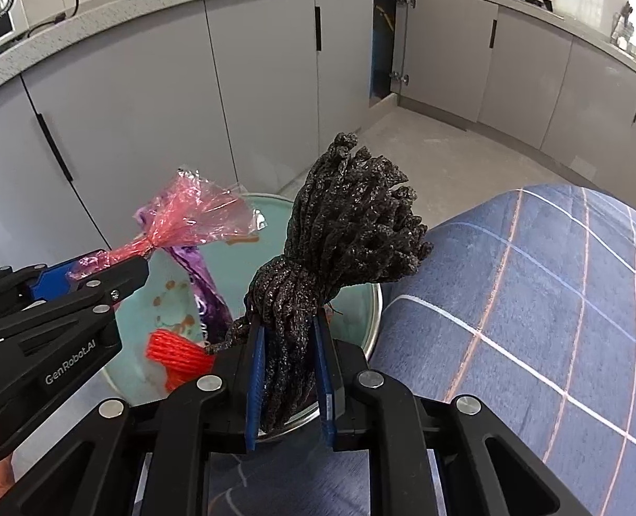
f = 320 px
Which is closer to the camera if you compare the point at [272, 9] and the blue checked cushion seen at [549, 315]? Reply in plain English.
Of the point at [272, 9] and the blue checked cushion seen at [549, 315], the camera is closer to the blue checked cushion seen at [549, 315].
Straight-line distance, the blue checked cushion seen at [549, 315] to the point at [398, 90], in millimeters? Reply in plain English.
Measured in 3D, the distance from the blue checked cushion seen at [549, 315] to the point at [398, 90] is 1725 millimetres.
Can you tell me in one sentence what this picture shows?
Black gripper jaws hold a dark, shiny, knotted bundle of strands over a pale green round container with wrappers and red netting in it, beside blue checked fabric and grey cabinets.
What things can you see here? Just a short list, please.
Grippers, dark knotted bundle, pink and purple wrappers, red netting, green container, checked fabric, grey cabinets
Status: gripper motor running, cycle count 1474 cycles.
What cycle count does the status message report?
1474 cycles
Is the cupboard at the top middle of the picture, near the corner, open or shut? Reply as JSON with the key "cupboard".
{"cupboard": "open"}
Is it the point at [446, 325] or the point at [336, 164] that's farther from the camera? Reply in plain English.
Of the point at [446, 325] and the point at [336, 164], the one sitting further away is the point at [446, 325].
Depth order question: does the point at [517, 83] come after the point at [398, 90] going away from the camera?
No
